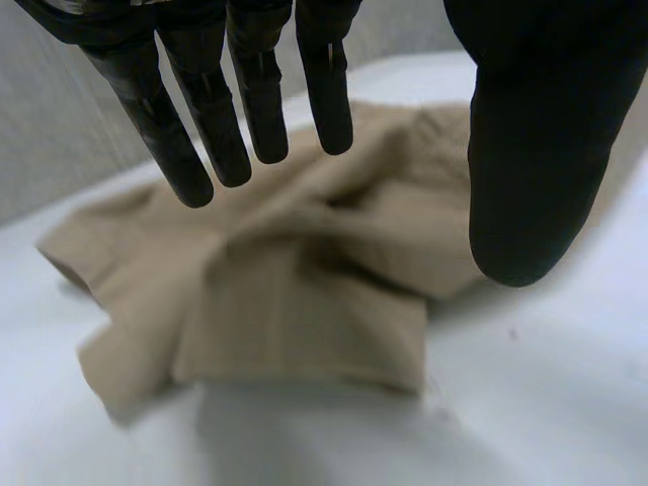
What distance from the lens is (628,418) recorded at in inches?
5.96

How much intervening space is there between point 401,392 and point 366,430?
0.025 m

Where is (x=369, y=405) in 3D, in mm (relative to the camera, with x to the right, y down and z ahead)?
(21, 74, 185)

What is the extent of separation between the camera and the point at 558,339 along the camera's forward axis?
187 mm

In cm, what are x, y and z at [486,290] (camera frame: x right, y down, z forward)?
(9.2, 2.5, 22.6)

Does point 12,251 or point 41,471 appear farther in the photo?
point 12,251

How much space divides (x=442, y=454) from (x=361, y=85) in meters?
0.718

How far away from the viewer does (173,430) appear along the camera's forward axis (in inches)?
7.90

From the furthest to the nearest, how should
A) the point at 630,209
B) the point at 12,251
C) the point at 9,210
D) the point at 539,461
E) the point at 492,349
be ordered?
the point at 9,210
the point at 12,251
the point at 630,209
the point at 492,349
the point at 539,461

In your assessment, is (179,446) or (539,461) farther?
(179,446)

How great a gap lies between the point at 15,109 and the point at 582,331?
0.731m

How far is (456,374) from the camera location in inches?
7.33

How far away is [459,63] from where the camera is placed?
2.299ft

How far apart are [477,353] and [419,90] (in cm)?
51.2

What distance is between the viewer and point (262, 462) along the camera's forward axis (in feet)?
0.574

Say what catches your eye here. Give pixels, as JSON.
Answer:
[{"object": "tan shorts", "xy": [305, 294]}]

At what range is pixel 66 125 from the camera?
2.020 feet

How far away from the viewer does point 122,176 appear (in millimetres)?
671
